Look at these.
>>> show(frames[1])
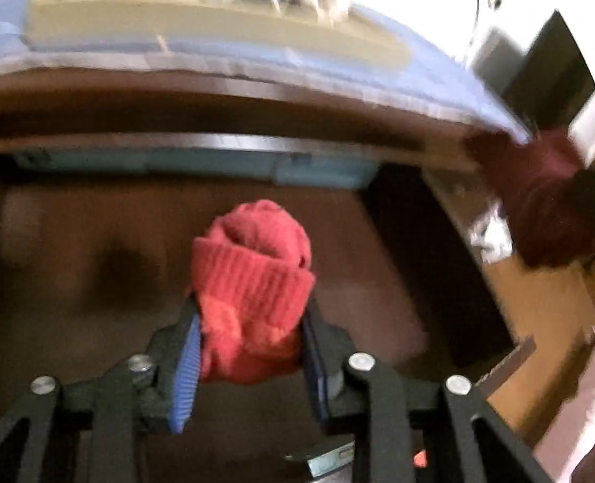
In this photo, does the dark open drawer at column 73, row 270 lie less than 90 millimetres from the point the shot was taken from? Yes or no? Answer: No.
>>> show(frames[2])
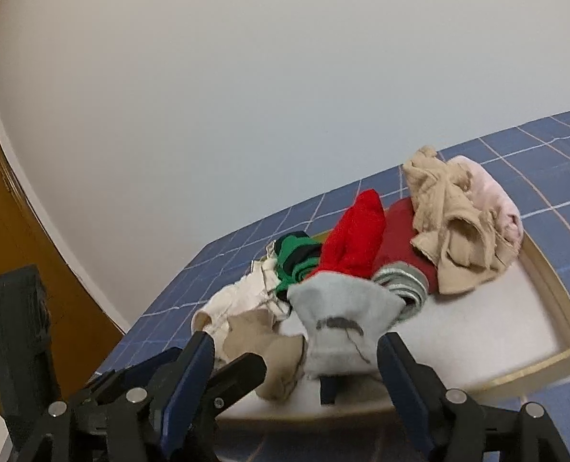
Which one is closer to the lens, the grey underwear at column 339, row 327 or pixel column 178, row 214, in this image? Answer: The grey underwear at column 339, row 327.
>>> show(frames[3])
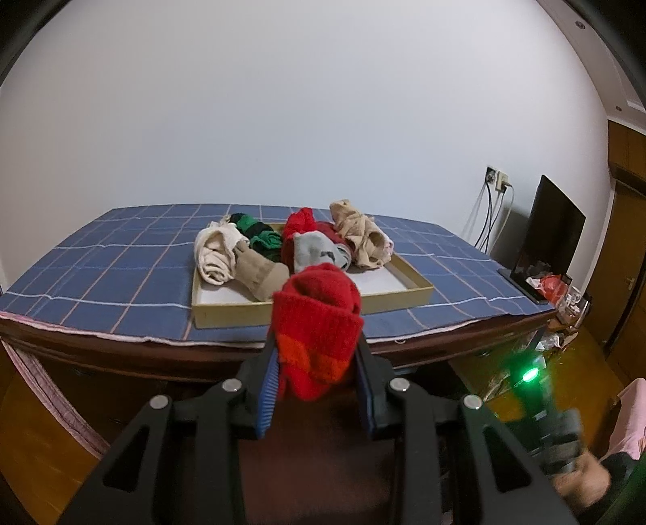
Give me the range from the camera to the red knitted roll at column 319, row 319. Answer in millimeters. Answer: 102 millimetres.
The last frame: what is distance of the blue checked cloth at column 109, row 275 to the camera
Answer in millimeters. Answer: 275 millimetres.
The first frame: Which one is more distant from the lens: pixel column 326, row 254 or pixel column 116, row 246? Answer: Pixel column 326, row 254.
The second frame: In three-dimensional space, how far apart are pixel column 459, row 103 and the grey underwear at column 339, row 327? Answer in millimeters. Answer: 517 millimetres.
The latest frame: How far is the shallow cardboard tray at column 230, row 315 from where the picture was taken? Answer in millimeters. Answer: 232 millimetres.
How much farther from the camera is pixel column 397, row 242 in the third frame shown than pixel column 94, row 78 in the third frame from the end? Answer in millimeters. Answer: 452 millimetres.
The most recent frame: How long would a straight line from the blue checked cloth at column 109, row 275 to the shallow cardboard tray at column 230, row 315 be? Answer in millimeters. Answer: 236 millimetres.
